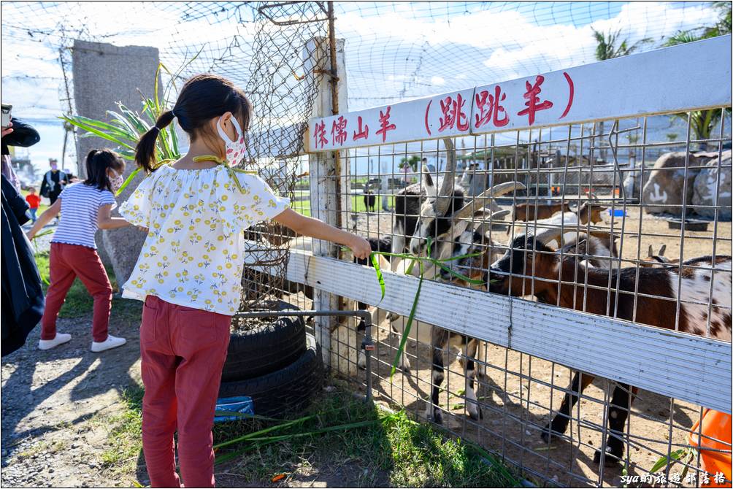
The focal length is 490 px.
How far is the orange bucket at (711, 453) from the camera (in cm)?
207.9
